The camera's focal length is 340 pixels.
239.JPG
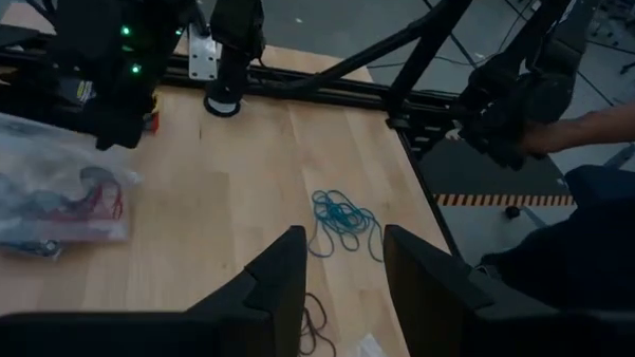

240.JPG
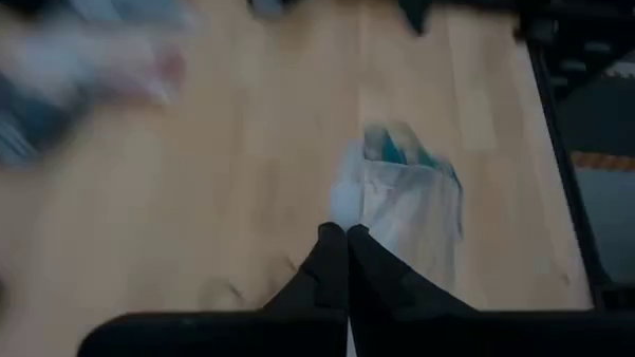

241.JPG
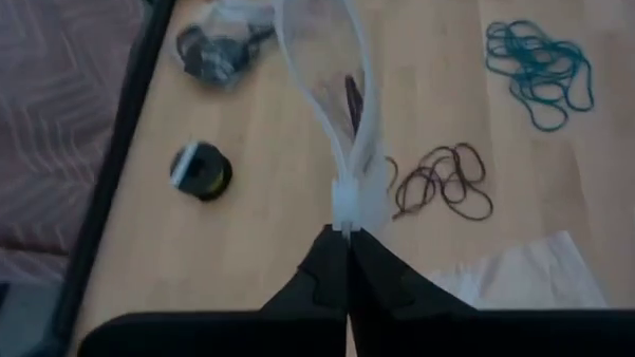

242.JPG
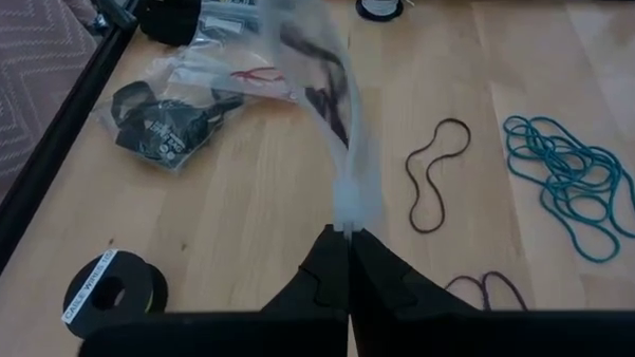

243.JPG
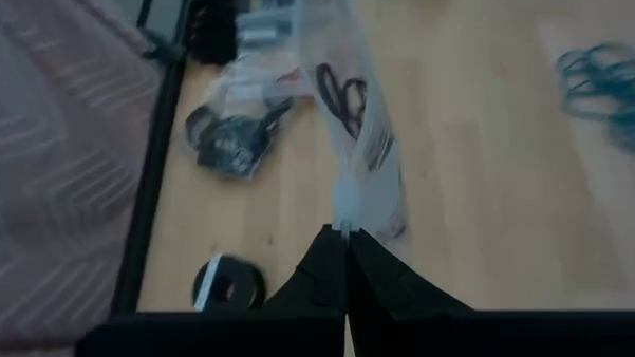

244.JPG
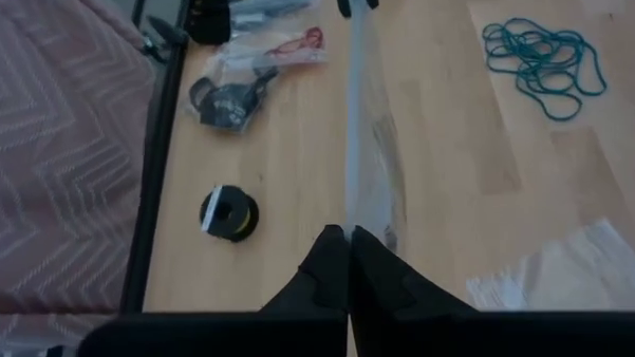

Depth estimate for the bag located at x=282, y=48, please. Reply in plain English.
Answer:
It's 53.3cm away.
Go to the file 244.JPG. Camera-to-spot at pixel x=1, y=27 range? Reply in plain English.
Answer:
It's roughly 89.9cm from the lens.
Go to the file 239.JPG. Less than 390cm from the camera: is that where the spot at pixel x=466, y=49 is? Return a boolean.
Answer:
True
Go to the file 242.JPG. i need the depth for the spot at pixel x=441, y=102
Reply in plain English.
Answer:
Around 39.6cm.
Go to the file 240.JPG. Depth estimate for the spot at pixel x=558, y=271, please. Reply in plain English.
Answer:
It's roughly 35.5cm from the lens.
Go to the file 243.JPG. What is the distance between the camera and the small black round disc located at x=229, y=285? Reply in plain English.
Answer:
Looks like 33.1cm.
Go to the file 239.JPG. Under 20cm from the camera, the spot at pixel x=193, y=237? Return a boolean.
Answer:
False
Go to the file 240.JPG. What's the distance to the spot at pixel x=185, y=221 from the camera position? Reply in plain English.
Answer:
Around 33.3cm.
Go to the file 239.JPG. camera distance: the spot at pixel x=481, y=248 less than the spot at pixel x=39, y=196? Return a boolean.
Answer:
False
